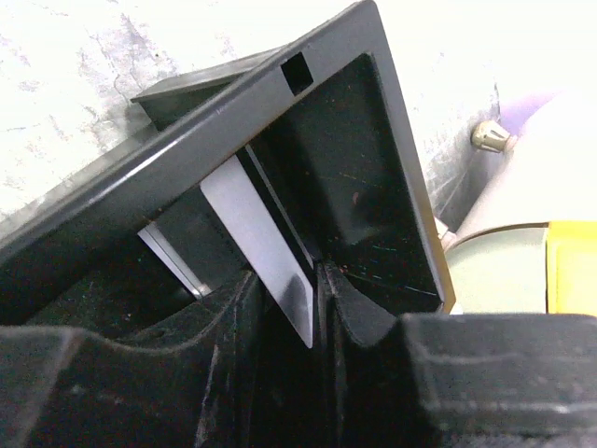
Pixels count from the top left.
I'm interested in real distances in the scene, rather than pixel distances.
| dist the point at <207, 336> to the point at <365, 293> | 11 cm |
| dist the point at <117, 137> to the point at <149, 157> | 7 cm |
| dist the point at <325, 103> to the point at <114, 130> | 7 cm |
| the point at <117, 137> depth | 12 cm |
| sensor-to-point at <207, 336> distance | 7 cm |
| the point at <365, 293> distance from viewpoint | 17 cm |
